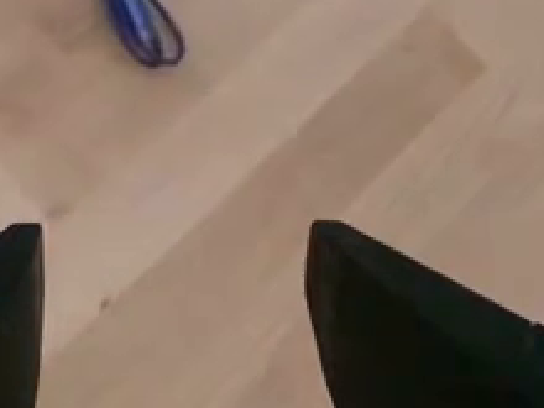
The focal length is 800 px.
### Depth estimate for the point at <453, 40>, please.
~487 mm

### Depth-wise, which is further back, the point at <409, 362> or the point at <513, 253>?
The point at <513, 253>

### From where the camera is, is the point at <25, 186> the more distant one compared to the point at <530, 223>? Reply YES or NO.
NO

